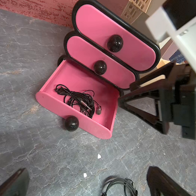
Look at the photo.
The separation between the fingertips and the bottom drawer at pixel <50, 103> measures 0.188 m.
